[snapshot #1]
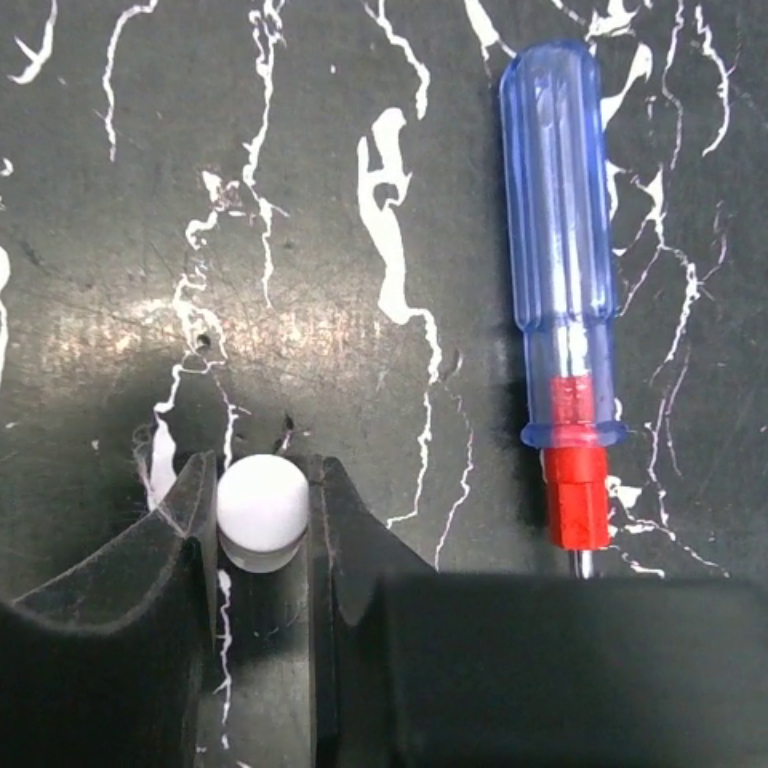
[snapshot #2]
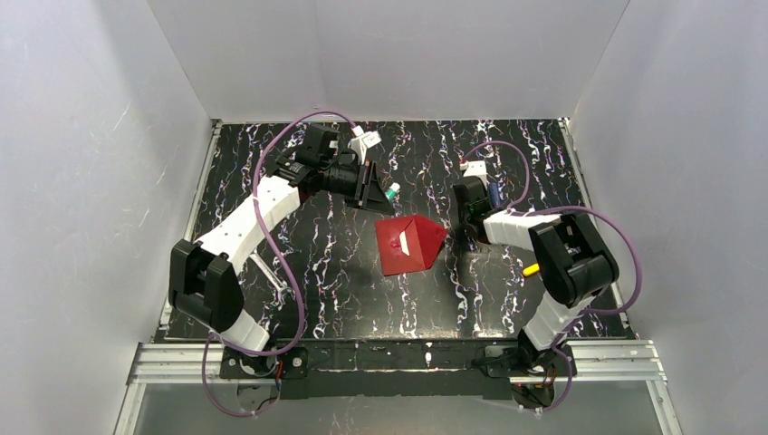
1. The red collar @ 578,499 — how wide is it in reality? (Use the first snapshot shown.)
Close to 1.4 cm.
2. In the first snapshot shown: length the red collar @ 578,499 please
I'd say 2.4 cm.
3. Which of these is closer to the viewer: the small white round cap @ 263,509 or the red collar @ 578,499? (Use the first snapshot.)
The small white round cap.
